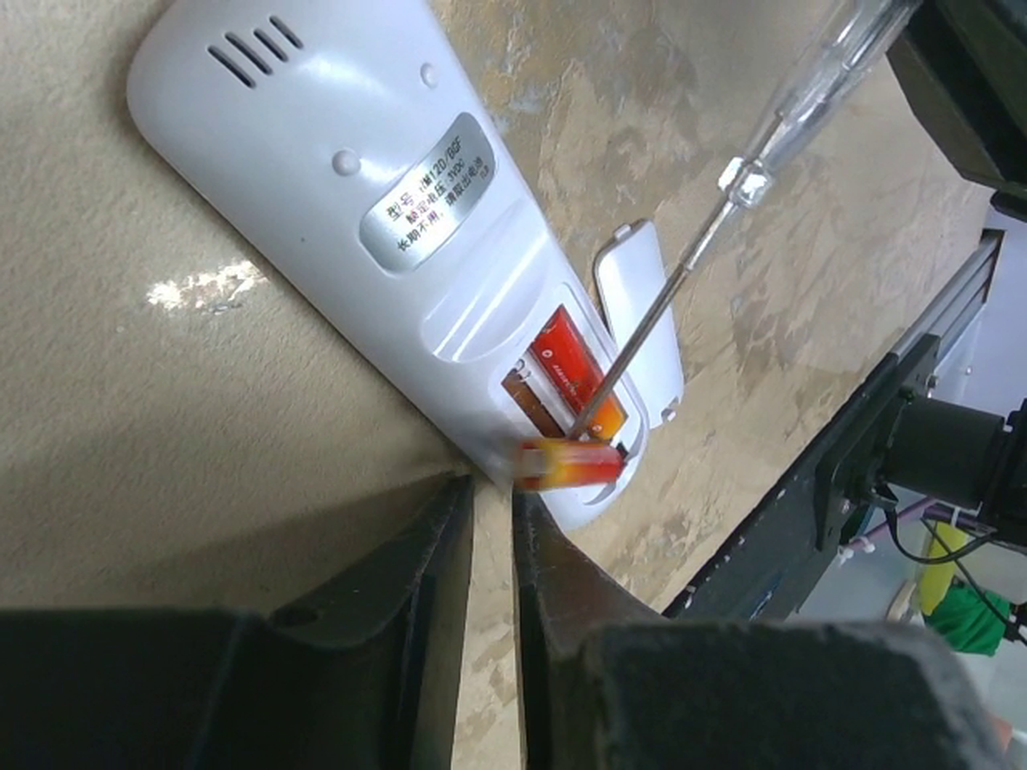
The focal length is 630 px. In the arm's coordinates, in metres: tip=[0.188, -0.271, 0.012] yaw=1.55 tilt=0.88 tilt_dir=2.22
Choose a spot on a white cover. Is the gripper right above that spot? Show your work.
White cover: pixel (631, 271)
Going straight down, the gripper lands at: (487, 492)
Offset right in the picture ≈ 0.055 m
Offset up in the picture ≈ 0.046 m
Picture right, in the arm's axes = (cos(yaw), sin(yaw)) = (cos(1.55), sin(1.55)) = (0.021, 1.000)
Picture up, in the arm's axes = (-sin(yaw), cos(yaw)) = (-1.000, 0.021)
Move = offset right × picture right + offset up × picture up = 0.055 × (0.021, 1.000) + 0.046 × (-1.000, 0.021) = (-0.045, 0.056) m
Target = tip + move = (0.188, -0.271) + (-0.045, 0.056) = (0.143, -0.215) m
Length of the move = √((-0.045)² + 0.056²) = 0.072 m
Lined up (within 0.02 m)? 0.072 ≥ 0.02, so no
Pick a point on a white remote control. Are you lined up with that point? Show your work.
White remote control: pixel (361, 193)
Going straight down, the gripper lands at: (487, 492)
Offset right in the picture ≈ -0.037 m
Offset up in the picture ≈ 0.069 m
Picture right, in the arm's axes = (cos(yaw), sin(yaw)) = (cos(1.55), sin(1.55)) = (0.021, 1.000)
Picture up, in the arm's axes = (-sin(yaw), cos(yaw)) = (-1.000, 0.021)
Move = offset right × picture right + offset up × picture up = -0.037 × (0.021, 1.000) + 0.069 × (-1.000, 0.021) = (-0.070, -0.036) m
Target = tip + move = (0.188, -0.271) + (-0.070, -0.036) = (0.118, -0.307) m
Length of the move = √((-0.070)² + (-0.036)²) = 0.079 m
Lined up (within 0.02 m)? 0.079 ≥ 0.02, so no
